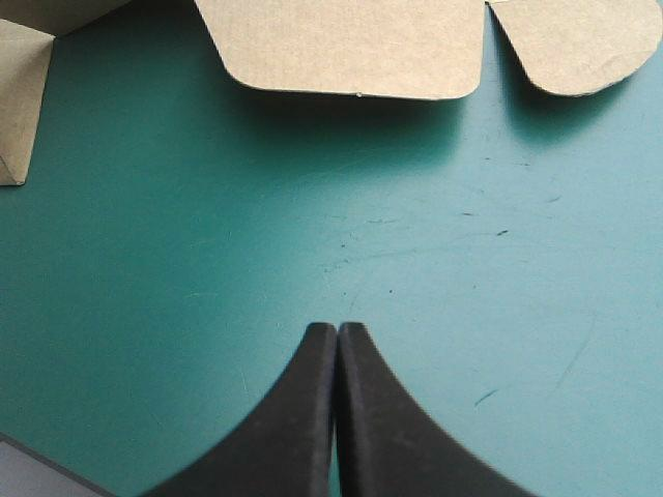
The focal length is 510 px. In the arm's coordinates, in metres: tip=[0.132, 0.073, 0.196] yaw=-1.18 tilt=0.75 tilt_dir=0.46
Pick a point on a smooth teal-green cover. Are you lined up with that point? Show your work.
Smooth teal-green cover: at (197, 216)
Where the gripper would land if lowered straight down: (347, 394)
Error right in the image ≈ -0.080 m
Error up in the image ≈ 0.088 m
Image right, in the arm's axes = (cos(yaw), sin(yaw)) = (cos(-1.18), sin(-1.18)) = (0.381, -0.925)
Image up, in the arm's axes = (-sin(yaw), cos(yaw)) = (0.925, 0.381)
Move = error right × image right + error up × image up = -0.080 × (0.381, -0.925) + 0.088 × (0.925, 0.381) = (0.051, 0.108) m
New position = tip + move = (0.132, 0.073) + (0.051, 0.108) = (0.183, 0.181) m
Length of the move = √(0.051² + 0.108²) = 0.119 m
Lined up (within 0.02 m)? 0.119 ≥ 0.02, so no
